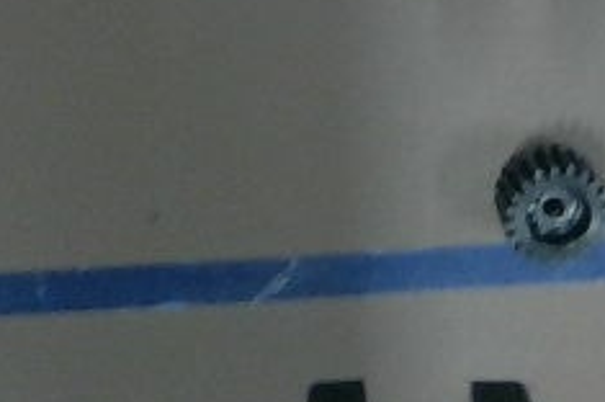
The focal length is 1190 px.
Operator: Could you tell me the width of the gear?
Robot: Approximately 2cm
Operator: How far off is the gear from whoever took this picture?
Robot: Approximately 24cm
